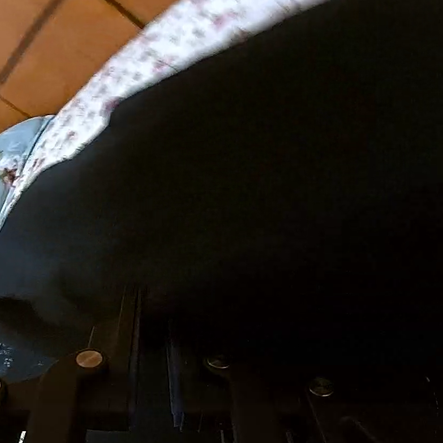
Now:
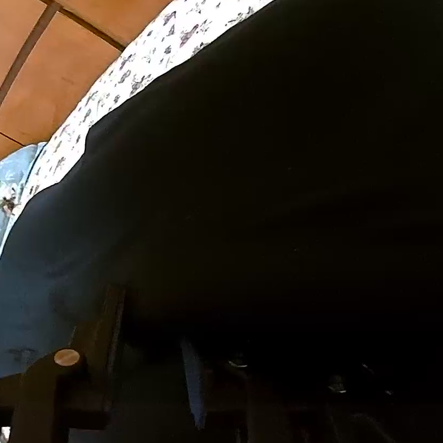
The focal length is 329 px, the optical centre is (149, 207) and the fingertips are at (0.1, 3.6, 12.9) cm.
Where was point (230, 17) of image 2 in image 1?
[270, 6]
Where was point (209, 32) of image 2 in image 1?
[246, 18]
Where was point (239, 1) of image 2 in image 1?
out of view
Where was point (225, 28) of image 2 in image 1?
[265, 16]
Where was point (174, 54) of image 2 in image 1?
[206, 37]
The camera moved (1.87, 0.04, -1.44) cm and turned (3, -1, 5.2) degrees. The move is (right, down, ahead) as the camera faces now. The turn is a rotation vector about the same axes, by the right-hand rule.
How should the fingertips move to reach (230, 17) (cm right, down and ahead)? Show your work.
Same point in image 1: (270, 6)
Lens distortion: too large to triangulate
Depth by eye ≈ 24.4 cm
Right of the camera ≈ 6.9 cm
Down from the camera ≈ -16.4 cm
From the fingertips = (right, down, depth) - fingertips = (6.9, -16.4, 24.4) - (0.1, 3.6, 12.9) = (6.8, -20.0, 11.5) cm
Is that point where the fingertips would close? no
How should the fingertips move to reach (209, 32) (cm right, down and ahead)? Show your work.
Same point in image 1: (246, 18)
Lens distortion: too large to triangulate
Depth by eye ≈ 26.4 cm
Right of the camera ≈ 5.4 cm
Down from the camera ≈ -15.8 cm
From the fingertips = (right, down, depth) - fingertips = (5.4, -15.8, 26.4) - (0.1, 3.6, 12.9) = (5.3, -19.4, 13.5) cm
Is that point where the fingertips would close? no
